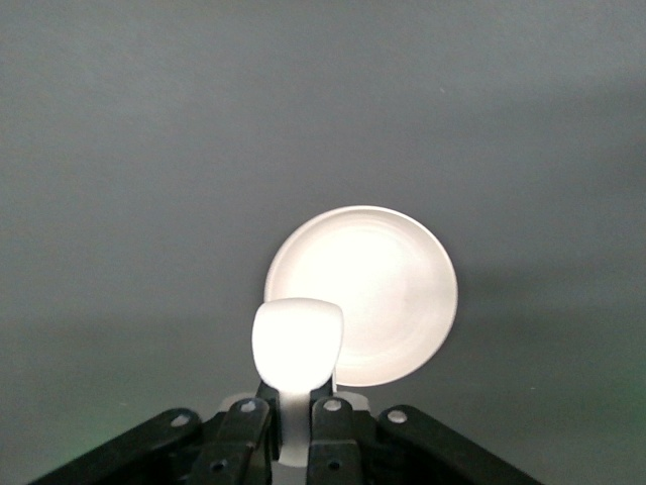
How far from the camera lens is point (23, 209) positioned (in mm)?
404

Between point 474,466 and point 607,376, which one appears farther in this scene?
point 607,376

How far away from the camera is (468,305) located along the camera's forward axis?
43.6 cm

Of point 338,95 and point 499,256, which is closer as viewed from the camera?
point 338,95

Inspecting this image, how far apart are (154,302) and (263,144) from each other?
21.0 cm

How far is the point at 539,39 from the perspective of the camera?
0.375m

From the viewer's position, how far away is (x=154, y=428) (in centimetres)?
10.9

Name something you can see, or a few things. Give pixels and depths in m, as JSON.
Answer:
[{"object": "bun", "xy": [296, 344], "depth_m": 0.136}]

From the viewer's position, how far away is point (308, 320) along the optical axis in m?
0.143

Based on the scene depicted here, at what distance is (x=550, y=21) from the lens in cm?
37.2

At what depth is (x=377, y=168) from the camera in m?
0.401

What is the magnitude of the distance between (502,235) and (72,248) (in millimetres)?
460

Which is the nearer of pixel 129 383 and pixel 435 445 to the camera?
pixel 435 445

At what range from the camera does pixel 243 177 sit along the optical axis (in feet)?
1.315

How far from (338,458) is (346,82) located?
36.0 centimetres

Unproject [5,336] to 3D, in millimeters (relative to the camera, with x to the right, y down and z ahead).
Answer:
(-359, 101, 435)

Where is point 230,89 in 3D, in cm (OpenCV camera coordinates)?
(-9.4, -15.4, 38.2)

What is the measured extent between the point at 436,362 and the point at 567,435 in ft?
0.644
